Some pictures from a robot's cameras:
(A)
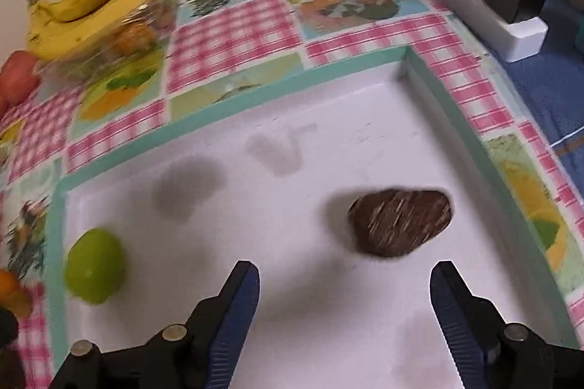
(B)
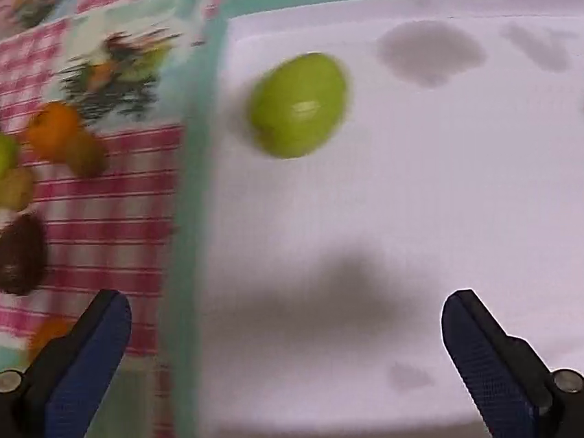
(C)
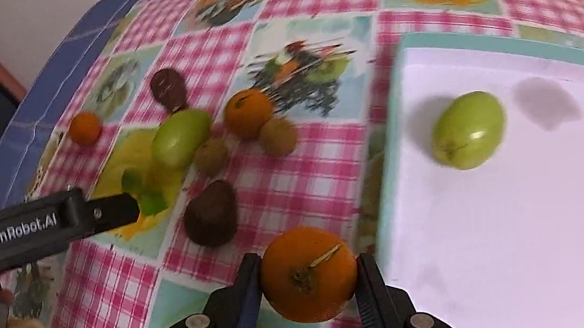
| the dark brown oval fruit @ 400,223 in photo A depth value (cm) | 15.7 |
